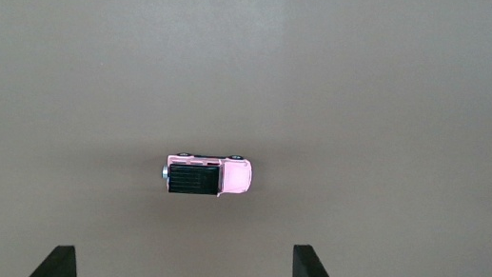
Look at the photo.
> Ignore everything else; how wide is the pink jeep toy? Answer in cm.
About 5.4 cm
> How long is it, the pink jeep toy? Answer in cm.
About 12.9 cm
